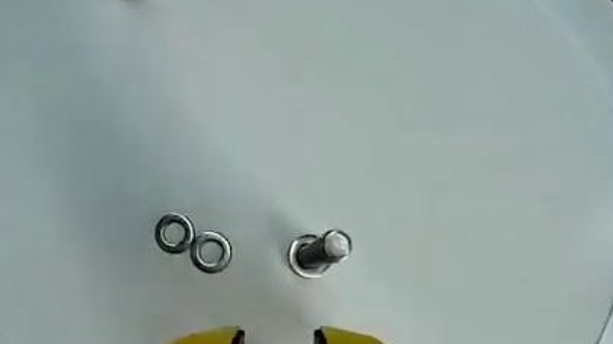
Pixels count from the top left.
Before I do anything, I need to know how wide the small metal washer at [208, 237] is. 0.020 meters
